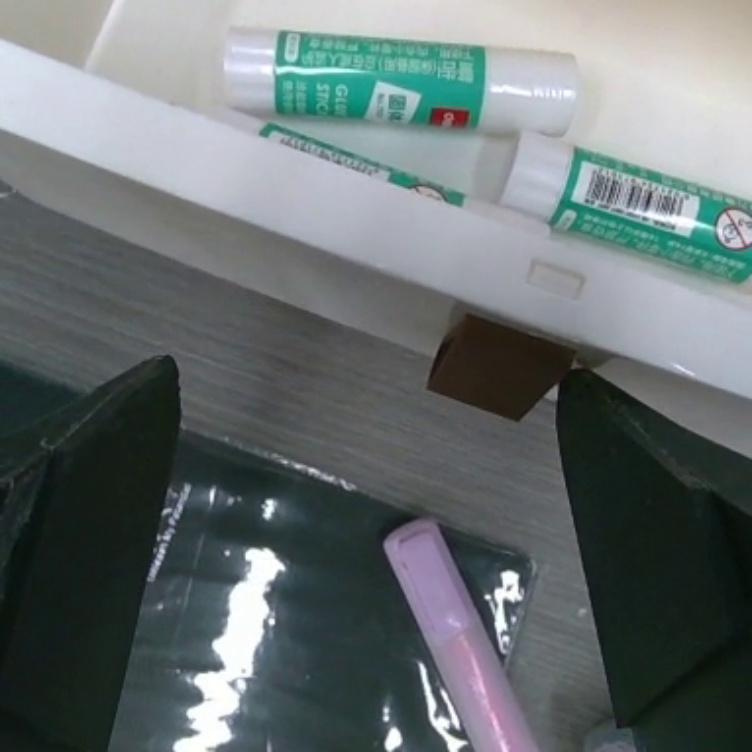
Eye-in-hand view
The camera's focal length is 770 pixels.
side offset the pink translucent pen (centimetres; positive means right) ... +3.8
